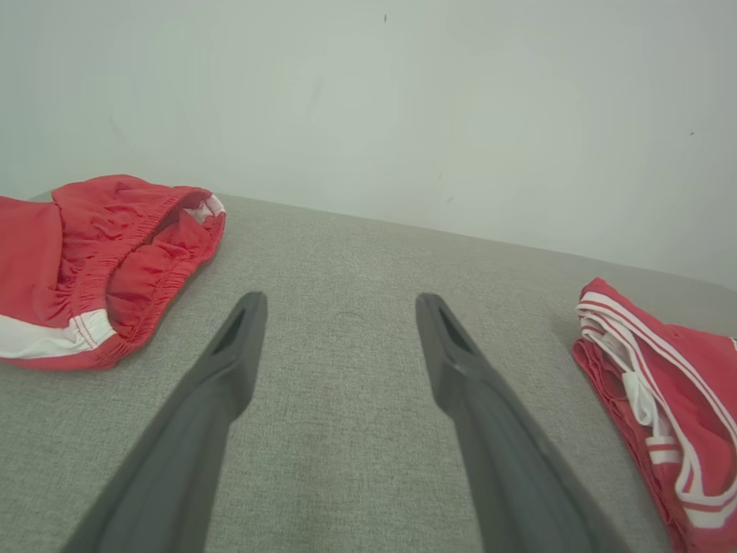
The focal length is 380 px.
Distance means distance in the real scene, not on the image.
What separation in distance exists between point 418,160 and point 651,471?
531mm

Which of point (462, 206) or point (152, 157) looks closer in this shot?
point (152, 157)

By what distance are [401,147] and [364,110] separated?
86 millimetres

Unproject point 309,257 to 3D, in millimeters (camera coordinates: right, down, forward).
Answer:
(-55, -18, 347)

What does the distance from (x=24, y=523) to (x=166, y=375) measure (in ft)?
0.301

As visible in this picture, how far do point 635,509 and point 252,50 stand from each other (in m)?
0.658

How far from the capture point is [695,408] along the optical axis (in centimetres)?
26.3

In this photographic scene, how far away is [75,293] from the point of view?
20.0 cm

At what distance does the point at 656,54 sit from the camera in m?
0.609

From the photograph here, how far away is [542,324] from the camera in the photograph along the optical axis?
1.102 feet

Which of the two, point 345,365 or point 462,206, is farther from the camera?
point 462,206

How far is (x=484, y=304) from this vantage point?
1.121 feet

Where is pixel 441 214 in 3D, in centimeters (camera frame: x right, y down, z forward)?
(13.4, -11.3, 70.1)

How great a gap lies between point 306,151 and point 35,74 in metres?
0.438

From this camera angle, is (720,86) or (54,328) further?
(720,86)

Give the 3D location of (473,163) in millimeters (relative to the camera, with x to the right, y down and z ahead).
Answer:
(179, -193, 661)

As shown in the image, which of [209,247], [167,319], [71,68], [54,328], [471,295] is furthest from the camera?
[71,68]

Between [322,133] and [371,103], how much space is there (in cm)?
8.9

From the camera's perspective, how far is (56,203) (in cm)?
25.9

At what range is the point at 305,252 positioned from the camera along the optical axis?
0.354 meters

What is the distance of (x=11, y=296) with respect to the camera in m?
0.197

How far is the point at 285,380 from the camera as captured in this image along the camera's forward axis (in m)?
0.223

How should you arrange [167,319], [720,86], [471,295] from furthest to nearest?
1. [720,86]
2. [471,295]
3. [167,319]
